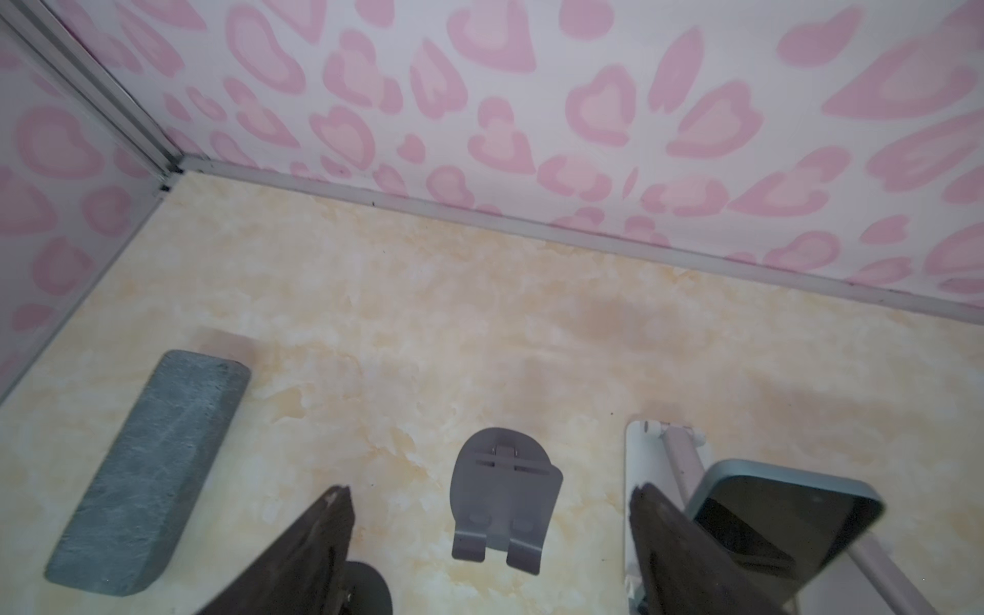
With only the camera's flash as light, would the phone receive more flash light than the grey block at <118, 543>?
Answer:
yes
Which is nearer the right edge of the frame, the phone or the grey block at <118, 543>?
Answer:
the phone
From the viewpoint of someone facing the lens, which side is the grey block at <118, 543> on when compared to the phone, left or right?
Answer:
right
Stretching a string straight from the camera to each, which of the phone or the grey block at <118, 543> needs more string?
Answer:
the grey block
